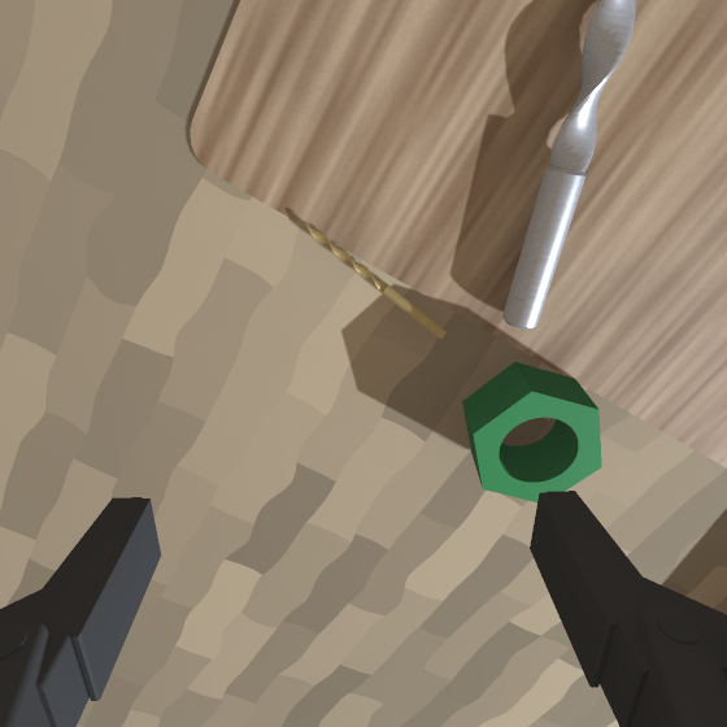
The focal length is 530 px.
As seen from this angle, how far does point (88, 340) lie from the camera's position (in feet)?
0.57

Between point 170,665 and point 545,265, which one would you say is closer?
point 545,265

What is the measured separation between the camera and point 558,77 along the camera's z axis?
14.0 centimetres

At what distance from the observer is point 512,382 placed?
6.68 inches

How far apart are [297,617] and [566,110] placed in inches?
8.52

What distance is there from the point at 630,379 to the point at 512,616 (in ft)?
0.39

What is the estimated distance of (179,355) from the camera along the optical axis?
17.7 cm

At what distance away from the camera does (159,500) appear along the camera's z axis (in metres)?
0.20

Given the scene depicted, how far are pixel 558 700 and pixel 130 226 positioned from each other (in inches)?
11.05

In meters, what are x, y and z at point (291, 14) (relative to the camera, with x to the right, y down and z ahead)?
(-0.018, -0.088, 0.134)

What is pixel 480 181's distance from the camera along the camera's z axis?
0.499 ft

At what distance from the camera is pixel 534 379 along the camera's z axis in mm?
168

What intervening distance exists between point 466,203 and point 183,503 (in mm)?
149

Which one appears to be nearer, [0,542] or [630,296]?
[630,296]

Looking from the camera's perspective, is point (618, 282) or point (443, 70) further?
point (618, 282)

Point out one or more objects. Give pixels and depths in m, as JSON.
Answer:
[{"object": "nut", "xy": [539, 457], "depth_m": 0.184}]

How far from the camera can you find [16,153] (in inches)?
5.87

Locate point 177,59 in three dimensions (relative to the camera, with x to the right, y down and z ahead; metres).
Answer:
(-0.049, -0.079, 0.139)
